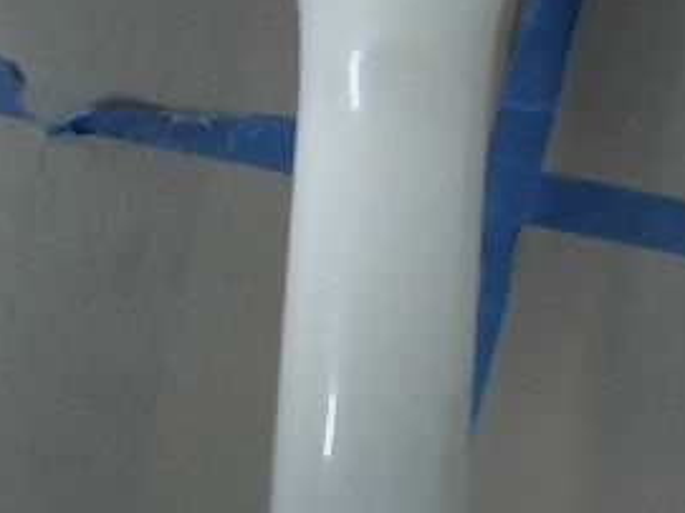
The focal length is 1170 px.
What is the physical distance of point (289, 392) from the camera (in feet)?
0.434

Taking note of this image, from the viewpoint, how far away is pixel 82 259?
0.209 metres

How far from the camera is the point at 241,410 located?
21.8 cm

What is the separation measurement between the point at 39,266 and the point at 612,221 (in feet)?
0.329

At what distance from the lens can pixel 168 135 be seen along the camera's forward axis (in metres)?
0.200

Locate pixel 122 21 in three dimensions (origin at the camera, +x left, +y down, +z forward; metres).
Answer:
(0.036, -0.039, 0.193)

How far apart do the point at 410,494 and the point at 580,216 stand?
83 millimetres

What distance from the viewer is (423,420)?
13.0 cm

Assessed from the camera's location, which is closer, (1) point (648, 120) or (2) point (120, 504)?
(1) point (648, 120)

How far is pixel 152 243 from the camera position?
0.207m

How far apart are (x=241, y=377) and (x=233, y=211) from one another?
0.104 ft

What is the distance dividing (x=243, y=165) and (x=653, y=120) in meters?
0.069

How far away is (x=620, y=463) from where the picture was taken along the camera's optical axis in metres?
0.216

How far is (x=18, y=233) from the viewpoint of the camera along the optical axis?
20.8 centimetres

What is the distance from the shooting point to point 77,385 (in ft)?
0.715

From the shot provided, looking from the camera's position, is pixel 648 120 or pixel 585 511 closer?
pixel 648 120

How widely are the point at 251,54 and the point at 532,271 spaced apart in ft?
0.200

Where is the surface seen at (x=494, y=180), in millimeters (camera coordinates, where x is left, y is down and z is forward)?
(-26, -13, 198)

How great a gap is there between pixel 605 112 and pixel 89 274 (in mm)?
94

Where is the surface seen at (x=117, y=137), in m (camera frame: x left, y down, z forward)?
(0.038, -0.020, 0.200)
